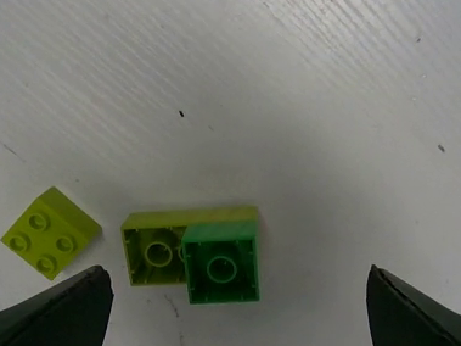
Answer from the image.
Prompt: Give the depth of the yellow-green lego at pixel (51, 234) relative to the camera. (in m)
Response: Roughly 0.229 m from the viewpoint.

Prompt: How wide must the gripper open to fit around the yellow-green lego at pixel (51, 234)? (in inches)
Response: Best guess: 1.2 in.

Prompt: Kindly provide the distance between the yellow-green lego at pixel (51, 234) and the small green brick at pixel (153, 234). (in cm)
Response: About 4.9 cm, straight-line.

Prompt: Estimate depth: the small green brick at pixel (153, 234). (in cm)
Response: About 23.1 cm.

